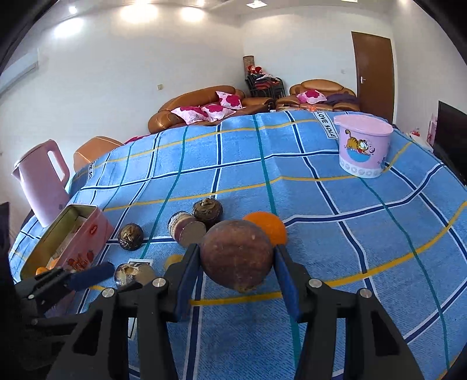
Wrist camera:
- In 'the dull brown-purple fruit at (235, 255) is ___ the camera than the orange at (270, 223)', which phrase, farther from or closer to, would make the sentence wrong?
A. farther from
B. closer to
- A
- If the pink cartoon bucket at (364, 136) were pushed a little toward the left edge of the frame, would it get farther from the centre?
A. no
B. yes
- A
